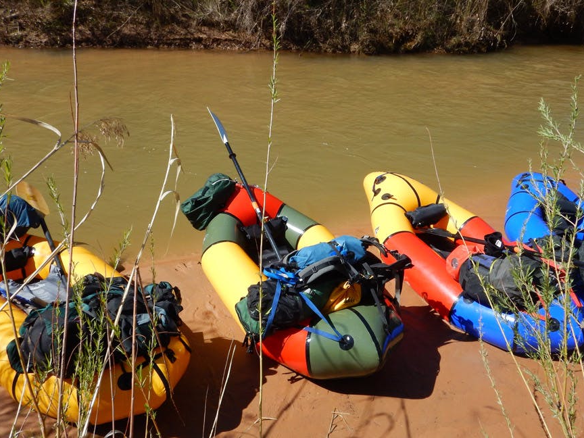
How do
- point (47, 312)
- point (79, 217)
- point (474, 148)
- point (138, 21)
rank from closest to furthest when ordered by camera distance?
1. point (47, 312)
2. point (79, 217)
3. point (474, 148)
4. point (138, 21)

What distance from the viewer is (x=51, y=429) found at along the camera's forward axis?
109 inches

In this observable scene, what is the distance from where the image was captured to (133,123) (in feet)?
23.9

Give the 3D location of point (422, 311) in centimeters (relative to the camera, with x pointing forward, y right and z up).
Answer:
(397, 104, -73)

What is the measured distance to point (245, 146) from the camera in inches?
270

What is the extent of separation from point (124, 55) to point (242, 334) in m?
8.31

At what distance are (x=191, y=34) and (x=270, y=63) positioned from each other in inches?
82.6

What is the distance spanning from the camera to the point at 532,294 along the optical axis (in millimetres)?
3338

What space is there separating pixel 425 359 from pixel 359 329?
697 millimetres

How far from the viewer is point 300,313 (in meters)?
3.10

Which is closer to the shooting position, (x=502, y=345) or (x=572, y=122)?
(x=572, y=122)

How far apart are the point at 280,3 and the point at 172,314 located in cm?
926

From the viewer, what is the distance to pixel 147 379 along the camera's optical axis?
8.91 feet

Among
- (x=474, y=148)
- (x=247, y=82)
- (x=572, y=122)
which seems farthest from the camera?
(x=247, y=82)

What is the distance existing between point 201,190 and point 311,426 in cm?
219

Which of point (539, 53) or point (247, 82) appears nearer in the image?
point (247, 82)

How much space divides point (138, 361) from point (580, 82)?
34.6 ft

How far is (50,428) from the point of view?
2785 millimetres

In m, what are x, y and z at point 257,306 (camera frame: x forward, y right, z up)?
(2.99, -0.20, -0.51)

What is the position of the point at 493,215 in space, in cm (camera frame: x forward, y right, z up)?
(548, 223, 4)

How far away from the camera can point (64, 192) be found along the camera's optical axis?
571cm

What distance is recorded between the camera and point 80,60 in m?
9.72

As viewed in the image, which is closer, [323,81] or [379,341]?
[379,341]
